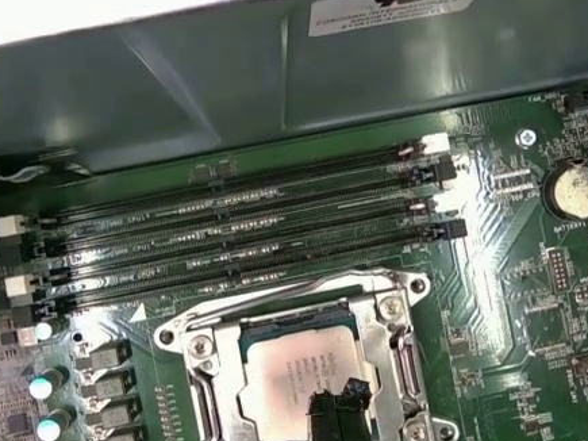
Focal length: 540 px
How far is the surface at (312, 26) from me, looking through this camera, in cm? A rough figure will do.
10
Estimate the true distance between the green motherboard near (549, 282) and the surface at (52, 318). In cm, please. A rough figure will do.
19
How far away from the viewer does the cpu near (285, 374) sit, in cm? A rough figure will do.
19
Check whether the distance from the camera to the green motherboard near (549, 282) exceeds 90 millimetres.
Yes
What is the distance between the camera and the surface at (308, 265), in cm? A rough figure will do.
20
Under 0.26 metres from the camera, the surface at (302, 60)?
Yes
